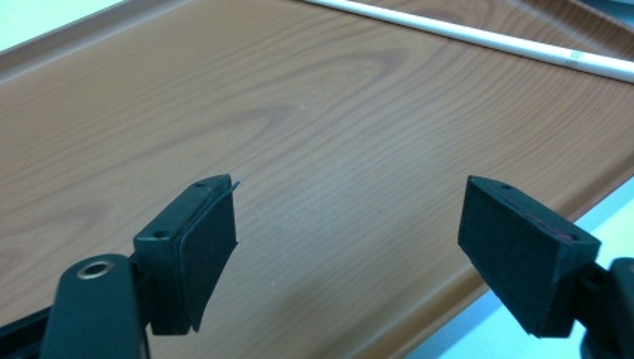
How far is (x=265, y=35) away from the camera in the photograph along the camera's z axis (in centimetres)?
20.4

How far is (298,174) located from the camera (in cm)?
15.3

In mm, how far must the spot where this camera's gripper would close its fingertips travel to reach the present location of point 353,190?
34

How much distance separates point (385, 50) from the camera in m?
0.188

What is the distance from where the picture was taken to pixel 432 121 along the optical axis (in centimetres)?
16.0

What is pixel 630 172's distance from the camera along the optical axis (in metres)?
0.133

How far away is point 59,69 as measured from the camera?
0.206 meters

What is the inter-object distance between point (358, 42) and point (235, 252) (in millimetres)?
139

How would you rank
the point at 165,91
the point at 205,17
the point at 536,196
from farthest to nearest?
1. the point at 205,17
2. the point at 165,91
3. the point at 536,196

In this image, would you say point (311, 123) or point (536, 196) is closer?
point (536, 196)

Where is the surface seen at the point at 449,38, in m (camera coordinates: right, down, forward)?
(0.078, -0.082, 0.188)

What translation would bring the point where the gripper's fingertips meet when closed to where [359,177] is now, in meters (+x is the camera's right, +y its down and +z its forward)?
(0.010, -0.007, 0.037)

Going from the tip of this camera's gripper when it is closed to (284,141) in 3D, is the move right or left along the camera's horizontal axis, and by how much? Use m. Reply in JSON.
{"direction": "left", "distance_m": 0.026}

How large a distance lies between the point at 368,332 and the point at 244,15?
20.4 centimetres

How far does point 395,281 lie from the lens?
126 millimetres

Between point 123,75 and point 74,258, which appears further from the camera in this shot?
point 123,75

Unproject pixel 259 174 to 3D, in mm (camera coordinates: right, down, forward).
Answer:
(-27, -2, 155)

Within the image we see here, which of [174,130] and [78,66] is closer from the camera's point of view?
[174,130]

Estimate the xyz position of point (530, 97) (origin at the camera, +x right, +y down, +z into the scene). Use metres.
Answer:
(0.109, -0.041, 0.163)

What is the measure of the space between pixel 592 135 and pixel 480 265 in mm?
112

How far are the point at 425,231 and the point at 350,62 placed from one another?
0.346 ft

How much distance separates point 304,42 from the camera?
19.7cm

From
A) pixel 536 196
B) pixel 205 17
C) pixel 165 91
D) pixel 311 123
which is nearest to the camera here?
pixel 536 196

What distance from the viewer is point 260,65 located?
0.191 metres

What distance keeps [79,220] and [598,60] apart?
268mm

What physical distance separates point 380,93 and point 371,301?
4.14 inches

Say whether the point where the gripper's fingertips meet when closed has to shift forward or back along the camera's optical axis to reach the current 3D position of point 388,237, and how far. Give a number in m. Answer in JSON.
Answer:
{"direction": "forward", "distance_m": 0.022}
